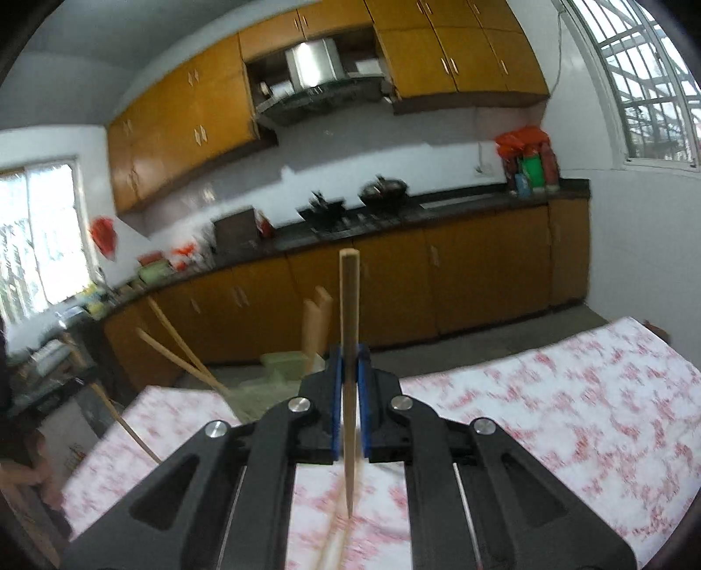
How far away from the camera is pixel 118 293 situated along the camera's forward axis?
1.63m

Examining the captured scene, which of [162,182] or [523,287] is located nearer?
[523,287]

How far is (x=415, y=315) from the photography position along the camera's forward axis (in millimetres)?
1484

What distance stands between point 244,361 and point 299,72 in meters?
1.98

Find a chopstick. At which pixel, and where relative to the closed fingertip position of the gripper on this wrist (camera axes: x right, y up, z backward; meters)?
(349,307), offset (-0.001, 0.029, 0.030)

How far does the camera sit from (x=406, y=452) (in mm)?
65

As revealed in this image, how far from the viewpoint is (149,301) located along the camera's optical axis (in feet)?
5.08

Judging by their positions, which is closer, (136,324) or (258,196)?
(136,324)

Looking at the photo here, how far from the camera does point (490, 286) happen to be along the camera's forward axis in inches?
54.13

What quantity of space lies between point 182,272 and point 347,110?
66.12 inches

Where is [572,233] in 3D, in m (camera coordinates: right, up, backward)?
(1.355, 0.321, -1.187)

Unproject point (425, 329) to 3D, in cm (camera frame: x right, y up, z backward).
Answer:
(44.5, -25.1, -150.7)

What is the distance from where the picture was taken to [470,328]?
1497mm

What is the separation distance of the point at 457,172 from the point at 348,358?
195.4 centimetres

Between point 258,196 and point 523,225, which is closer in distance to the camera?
point 523,225

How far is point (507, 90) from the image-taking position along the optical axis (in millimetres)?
1134

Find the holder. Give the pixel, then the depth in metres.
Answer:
(280, 373), 0.334 metres

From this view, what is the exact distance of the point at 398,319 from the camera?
4.930 feet

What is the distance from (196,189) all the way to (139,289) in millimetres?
971
